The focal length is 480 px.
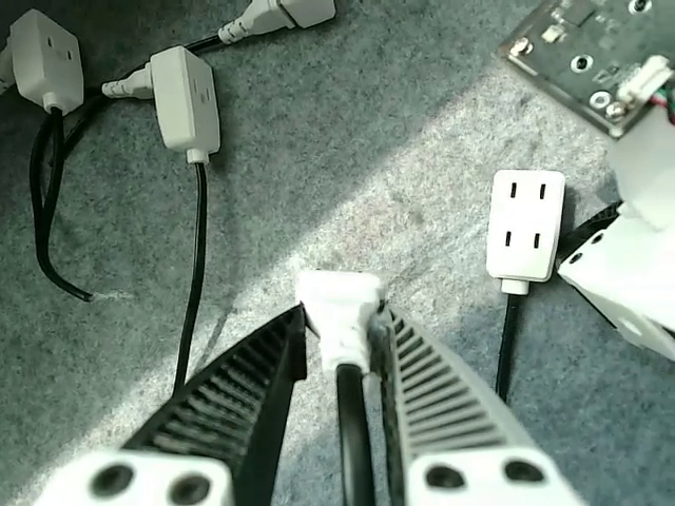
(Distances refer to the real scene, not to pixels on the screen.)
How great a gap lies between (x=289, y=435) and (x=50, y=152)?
214 millimetres

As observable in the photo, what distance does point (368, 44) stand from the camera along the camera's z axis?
24.6 cm

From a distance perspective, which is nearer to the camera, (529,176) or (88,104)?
(529,176)

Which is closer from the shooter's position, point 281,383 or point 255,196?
point 281,383

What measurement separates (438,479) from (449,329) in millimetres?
165

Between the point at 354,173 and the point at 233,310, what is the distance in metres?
0.097

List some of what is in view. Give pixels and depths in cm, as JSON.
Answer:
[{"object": "grey carpet", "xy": [348, 158], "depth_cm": 24.6}, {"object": "four-slot outlet socket", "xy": [524, 227], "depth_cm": 22.2}, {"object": "white socket block", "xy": [188, 100], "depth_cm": 23.2}]

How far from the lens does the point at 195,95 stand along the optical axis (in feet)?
0.776

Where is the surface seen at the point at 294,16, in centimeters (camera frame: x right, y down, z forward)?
(-2.2, -11.8, 23.9)

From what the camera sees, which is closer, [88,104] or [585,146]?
[585,146]

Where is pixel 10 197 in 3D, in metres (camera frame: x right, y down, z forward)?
(-0.197, -0.033, 0.287)

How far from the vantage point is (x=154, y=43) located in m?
0.271

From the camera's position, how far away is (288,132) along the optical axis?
25.3 cm

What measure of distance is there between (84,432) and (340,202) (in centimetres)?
19.4

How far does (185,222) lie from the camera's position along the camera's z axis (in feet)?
0.861

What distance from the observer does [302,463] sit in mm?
246

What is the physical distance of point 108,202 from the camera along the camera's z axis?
272 mm

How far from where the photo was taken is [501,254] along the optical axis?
22.5cm
